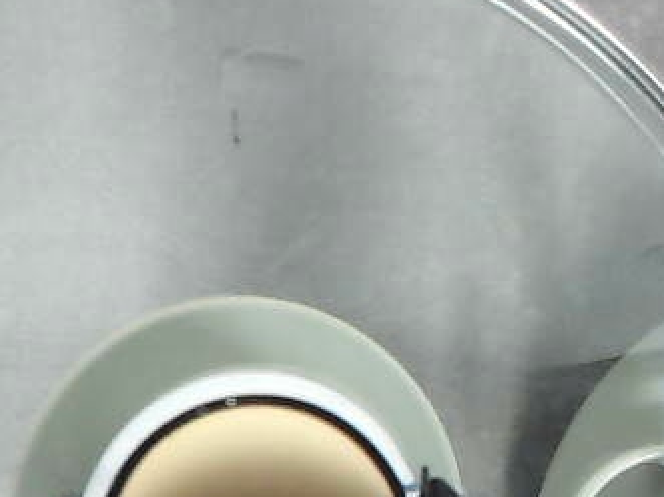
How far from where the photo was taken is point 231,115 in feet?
1.273

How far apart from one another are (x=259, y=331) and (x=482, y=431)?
0.259 metres

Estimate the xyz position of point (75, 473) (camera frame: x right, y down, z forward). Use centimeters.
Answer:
(-3.6, 3.2, 12.6)

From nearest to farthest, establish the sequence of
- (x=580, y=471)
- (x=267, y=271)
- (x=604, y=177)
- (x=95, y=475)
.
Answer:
(x=95, y=475)
(x=580, y=471)
(x=267, y=271)
(x=604, y=177)

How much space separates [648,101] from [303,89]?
22.4 centimetres

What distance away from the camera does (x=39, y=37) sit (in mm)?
382

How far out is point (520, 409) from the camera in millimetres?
383

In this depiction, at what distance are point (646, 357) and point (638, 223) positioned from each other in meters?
0.069

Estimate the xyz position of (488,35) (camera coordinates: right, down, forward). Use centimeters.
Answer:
(6.8, -9.3, 41.0)

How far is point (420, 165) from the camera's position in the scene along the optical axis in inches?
15.57

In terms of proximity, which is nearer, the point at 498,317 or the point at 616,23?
the point at 498,317

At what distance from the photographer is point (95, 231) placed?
371mm

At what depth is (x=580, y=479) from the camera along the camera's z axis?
1.049 feet

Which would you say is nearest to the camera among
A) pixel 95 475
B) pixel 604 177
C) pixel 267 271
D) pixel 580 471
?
pixel 95 475

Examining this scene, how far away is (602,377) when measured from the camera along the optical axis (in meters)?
0.389

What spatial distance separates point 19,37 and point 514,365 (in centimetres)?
25.0

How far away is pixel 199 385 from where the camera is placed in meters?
0.113

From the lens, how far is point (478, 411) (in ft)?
1.248

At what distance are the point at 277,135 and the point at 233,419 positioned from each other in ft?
0.941

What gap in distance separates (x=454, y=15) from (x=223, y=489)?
1.095 ft

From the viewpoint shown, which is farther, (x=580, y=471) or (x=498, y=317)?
(x=498, y=317)

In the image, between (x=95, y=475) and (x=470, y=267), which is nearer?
(x=95, y=475)

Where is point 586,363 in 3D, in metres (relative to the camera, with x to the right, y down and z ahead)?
(0.106, 0.049, 0.389)
